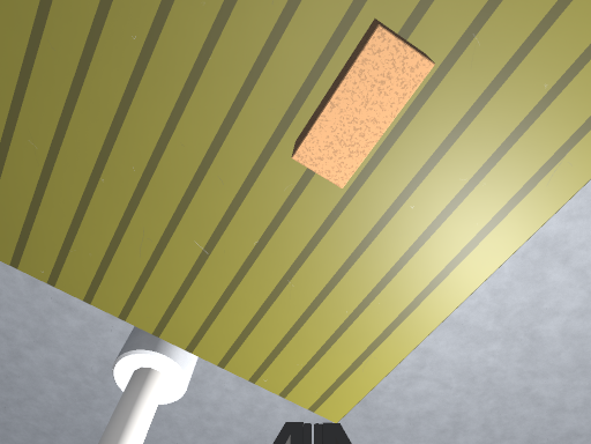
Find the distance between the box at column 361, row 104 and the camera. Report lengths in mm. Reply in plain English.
The box at column 361, row 104 lies at roughly 349mm from the camera.
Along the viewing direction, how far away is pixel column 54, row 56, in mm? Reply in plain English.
The camera is separated from pixel column 54, row 56 by 392mm.
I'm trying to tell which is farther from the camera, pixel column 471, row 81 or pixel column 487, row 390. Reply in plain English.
Of the pair pixel column 471, row 81 and pixel column 487, row 390, the one farther out is pixel column 487, row 390.
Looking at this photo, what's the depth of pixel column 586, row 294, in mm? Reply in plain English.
The picture puts pixel column 586, row 294 at a depth of 1326mm.
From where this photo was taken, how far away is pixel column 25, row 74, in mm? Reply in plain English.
By my estimate, pixel column 25, row 74 is 401mm from the camera.
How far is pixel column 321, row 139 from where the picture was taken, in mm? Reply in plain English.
Pixel column 321, row 139 sits 365mm from the camera.
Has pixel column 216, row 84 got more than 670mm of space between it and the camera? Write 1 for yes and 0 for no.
0
